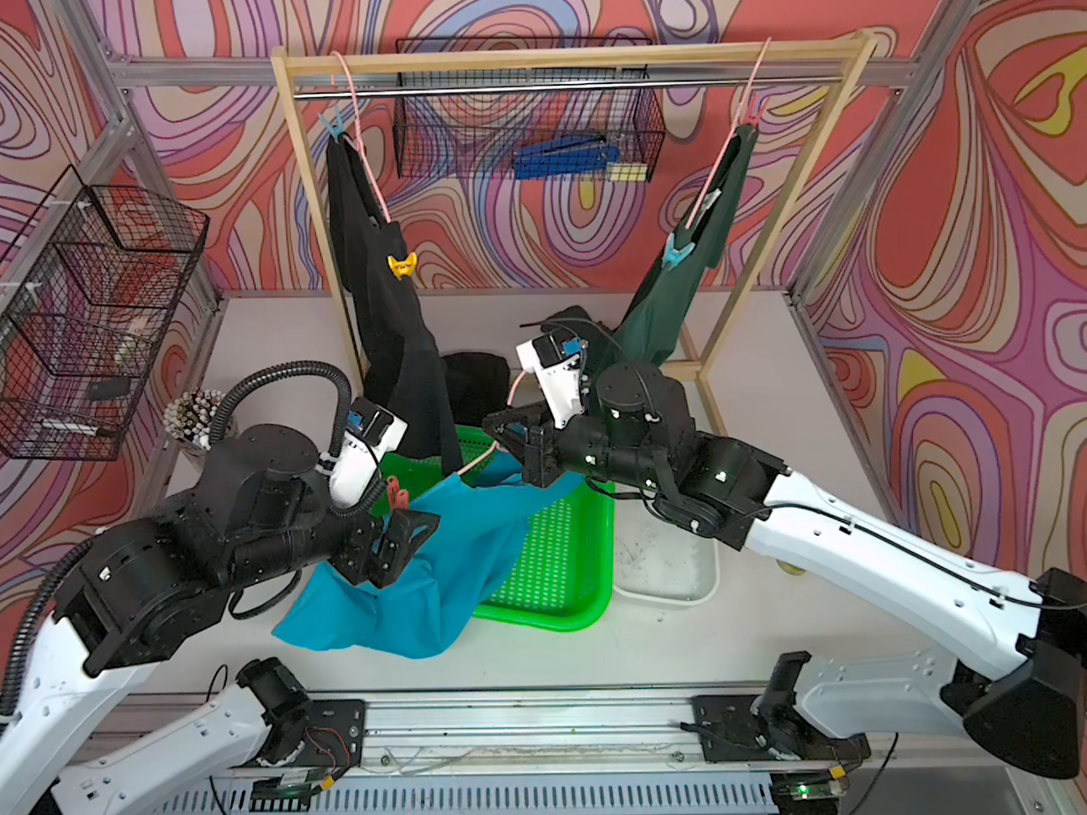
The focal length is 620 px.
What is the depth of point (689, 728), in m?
0.742
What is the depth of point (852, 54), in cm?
63.2
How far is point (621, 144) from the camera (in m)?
0.917
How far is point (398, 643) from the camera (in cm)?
74.9
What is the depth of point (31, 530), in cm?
77.7
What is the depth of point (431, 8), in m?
0.870
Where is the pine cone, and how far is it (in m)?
(177, 415), 0.824 m
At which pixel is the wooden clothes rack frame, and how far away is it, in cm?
(287, 63), 60.6 cm
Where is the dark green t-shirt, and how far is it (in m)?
(646, 332), 0.672 m
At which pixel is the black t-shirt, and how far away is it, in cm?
(411, 396), 68.1 cm
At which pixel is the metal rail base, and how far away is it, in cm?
(477, 760), 74.3 cm
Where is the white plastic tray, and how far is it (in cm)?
(657, 559), 89.3 cm
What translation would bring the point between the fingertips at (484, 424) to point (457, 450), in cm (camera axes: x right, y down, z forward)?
-3.2, 3.9, 6.6
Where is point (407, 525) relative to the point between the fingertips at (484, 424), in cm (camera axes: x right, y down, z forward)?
-6.6, 6.4, -16.9
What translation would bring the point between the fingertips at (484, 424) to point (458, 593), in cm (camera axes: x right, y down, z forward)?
-3.1, 22.0, 8.4
